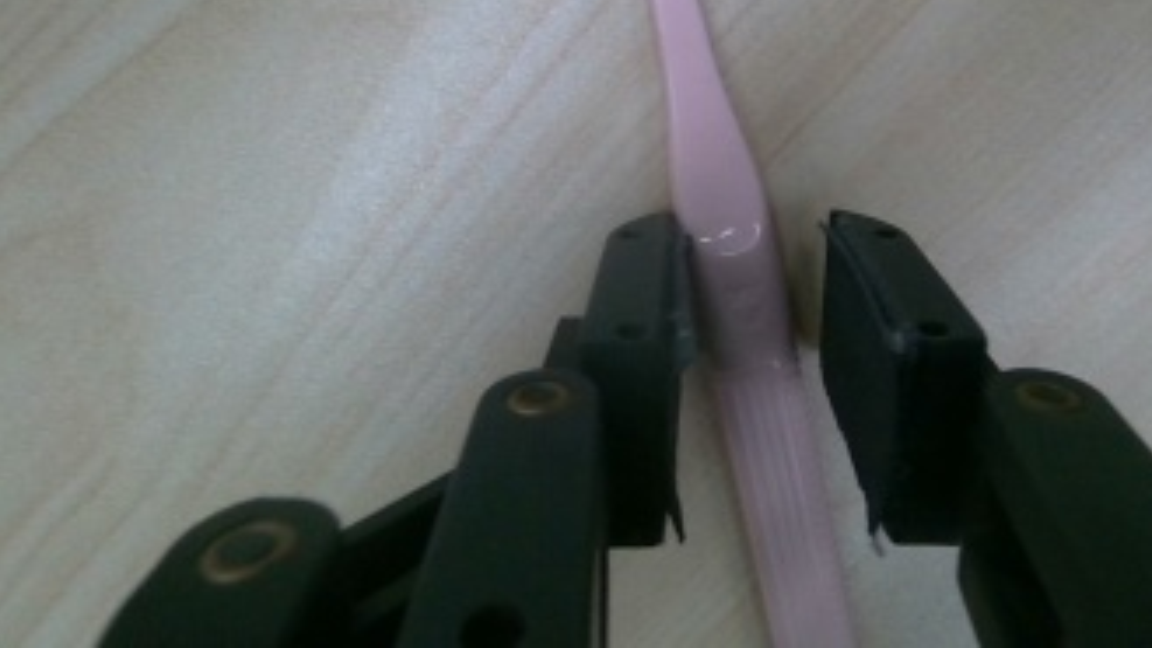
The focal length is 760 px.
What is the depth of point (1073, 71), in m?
0.109
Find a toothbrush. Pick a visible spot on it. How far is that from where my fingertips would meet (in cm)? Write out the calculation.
Where the fingertips would meet: pixel (744, 278), depth: about 11.4 cm
Toothbrush: pixel (754, 376), depth: about 9.5 cm
Forward = object depth - fingertip depth = 9.5 - 11.4 = -1.9 cm
Right of the fingertips: about 0.0 cm
Down from the fingertips: about 1.1 cm
Total distance = sqrt(forward^2 + right^2 + down^2) = sqrt((-1.9)^2 + 0.0^2 + 1.1^2) = 2.2 cm
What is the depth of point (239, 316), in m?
0.106
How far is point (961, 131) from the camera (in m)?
0.109
